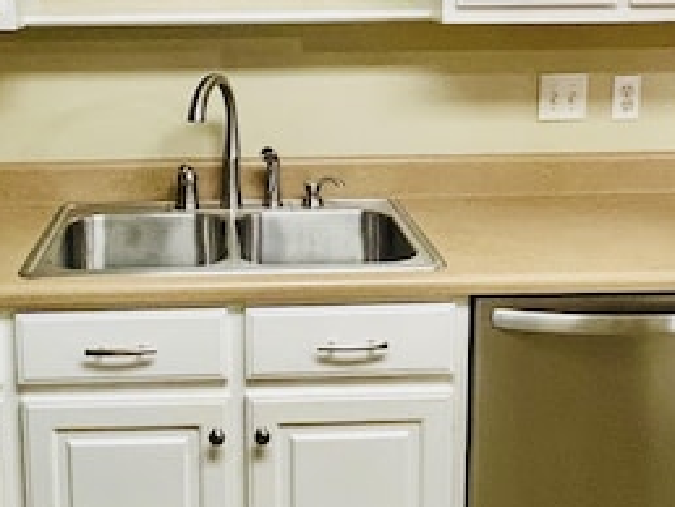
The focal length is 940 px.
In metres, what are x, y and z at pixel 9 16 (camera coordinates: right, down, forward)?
(-0.68, -0.49, 1.84)

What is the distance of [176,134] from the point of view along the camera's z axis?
224 cm

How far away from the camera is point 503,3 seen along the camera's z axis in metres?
1.97

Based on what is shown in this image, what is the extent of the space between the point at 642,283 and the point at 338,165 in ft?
2.57

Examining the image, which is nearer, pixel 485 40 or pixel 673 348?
pixel 673 348

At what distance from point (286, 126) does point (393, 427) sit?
31.1 inches

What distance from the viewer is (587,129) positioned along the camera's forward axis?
237 cm

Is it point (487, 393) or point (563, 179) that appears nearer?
point (487, 393)

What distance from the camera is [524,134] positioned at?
7.73 ft

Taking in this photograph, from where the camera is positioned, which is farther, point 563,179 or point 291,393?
point 563,179

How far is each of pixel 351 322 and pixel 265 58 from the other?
2.51 feet

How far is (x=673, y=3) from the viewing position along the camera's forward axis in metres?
2.03

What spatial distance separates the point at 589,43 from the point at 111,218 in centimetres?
123

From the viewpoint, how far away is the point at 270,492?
187 centimetres

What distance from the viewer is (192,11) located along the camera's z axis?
2.06 metres

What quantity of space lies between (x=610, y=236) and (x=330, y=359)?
67 cm

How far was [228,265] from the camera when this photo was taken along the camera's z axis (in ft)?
5.98

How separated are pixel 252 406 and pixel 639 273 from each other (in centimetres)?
76

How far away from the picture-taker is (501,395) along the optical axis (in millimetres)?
1849

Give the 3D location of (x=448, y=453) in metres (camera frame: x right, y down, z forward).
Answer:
(0.20, 0.37, 1.88)

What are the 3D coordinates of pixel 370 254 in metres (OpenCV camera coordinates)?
(0.07, 0.00, 2.23)
